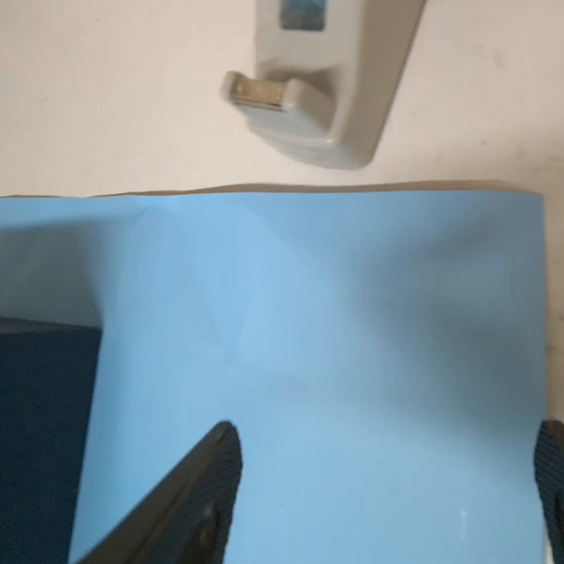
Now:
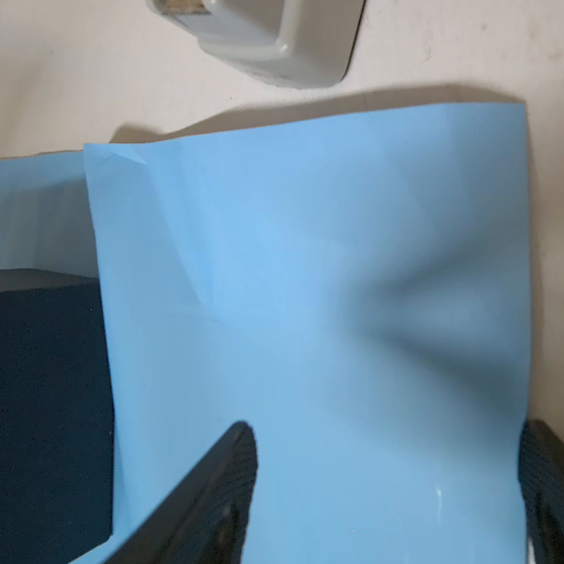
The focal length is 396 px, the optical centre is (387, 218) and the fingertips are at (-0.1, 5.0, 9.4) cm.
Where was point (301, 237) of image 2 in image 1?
[324, 289]
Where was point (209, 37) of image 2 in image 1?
[262, 123]
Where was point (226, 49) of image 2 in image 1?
[276, 133]
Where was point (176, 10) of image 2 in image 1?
[248, 103]
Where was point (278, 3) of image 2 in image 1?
[332, 108]
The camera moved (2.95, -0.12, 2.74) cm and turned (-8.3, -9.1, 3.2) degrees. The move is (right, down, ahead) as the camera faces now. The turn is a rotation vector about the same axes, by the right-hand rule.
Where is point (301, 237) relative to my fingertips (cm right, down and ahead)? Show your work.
Same point in image 1: (324, 289)
Lens distortion: small
With the camera's turn undone = (324, 289) rotated by (8.3, 9.1, -3.2) degrees = (390, 232)
Disparity in x = 390 − 301 = 89 px
Pixels from centre = 390 − 387 = 3 px
Depth = (focal length × move right − pixels from centre × move ahead) / disparity = (396 × 2.95 − 3 × 2.74) / 89 = (1168.2 − 8.22) / 89 = 1159.98 / 89 = 13.0 cm
Right of the camera = (x − centre x) × depth / focal length = (301 − 387) × 13.0 / 396 = -2.8 cm
Down from the camera = (y − centre y) × depth / focal length = (237 − 218) × 13.0 / 396 = 0.6 cm
From the fingertips = (right, down, depth) − fingertips = (-2.8, 0.6, 13.0) − (-0.1, 5.0, 9.4) = (-2.7, -4.4, 3.6) cm
Between the fingers? no
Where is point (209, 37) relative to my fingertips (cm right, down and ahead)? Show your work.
Same point in image 1: (262, 123)
Lens distortion: small
With the camera's turn undone = (262, 123) rotated by (8.3, 9.1, -3.2) degrees = (318, 70)
Disparity in x = 318 − 209 = 109 px
Pixels from centre = 318 − 387 = -69 px
Depth = (focal length × move right − pixels from centre × move ahead) / disparity = (396 × 2.95 − (-69) × 2.74) / 109 = (1168.2 − (-189.06)) / 109 = 1357.26 / 109 = 12.5 cm
Right of the camera ≈ -5.7 cm
Down from the camera ≈ -5.4 cm
From the fingertips = (right, down, depth) − fingertips = (-5.7, -5.4, 12.5) − (-0.1, 5.0, 9.4) = (-5.6, -10.4, 3.1) cm
Between the fingers? no
